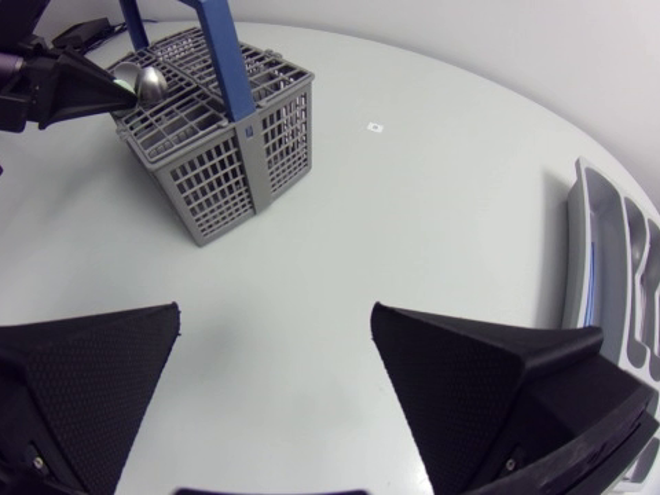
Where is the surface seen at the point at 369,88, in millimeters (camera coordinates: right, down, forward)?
(64, -228, 412)

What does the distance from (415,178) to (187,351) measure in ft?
0.934

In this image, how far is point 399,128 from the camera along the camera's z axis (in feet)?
1.216

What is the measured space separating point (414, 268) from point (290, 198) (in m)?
0.138

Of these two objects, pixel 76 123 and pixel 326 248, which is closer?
pixel 326 248

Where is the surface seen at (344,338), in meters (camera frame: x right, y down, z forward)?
(0.013, 0.074, 0.245)

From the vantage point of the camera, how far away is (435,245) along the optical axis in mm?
291

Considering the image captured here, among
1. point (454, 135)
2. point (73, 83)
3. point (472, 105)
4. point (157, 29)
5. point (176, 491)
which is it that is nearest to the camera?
point (73, 83)

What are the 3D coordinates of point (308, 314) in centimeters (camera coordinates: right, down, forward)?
(-1.7, 5.5, 25.4)

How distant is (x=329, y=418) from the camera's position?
21.4 cm

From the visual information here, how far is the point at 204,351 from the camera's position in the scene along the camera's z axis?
0.232 m

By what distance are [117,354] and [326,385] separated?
0.196m

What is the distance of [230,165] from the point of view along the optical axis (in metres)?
0.225

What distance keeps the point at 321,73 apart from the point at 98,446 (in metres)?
0.497

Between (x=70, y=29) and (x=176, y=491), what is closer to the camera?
(x=176, y=491)

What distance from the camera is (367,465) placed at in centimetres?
19.7

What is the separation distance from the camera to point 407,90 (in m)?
0.417

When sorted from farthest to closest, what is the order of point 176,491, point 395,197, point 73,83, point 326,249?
point 395,197
point 326,249
point 176,491
point 73,83

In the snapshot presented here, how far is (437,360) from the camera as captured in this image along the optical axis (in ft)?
0.234

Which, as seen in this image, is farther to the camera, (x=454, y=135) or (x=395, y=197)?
(x=454, y=135)

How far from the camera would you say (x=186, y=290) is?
25.6 centimetres

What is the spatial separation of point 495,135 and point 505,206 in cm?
13.0

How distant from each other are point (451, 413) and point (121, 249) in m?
0.321
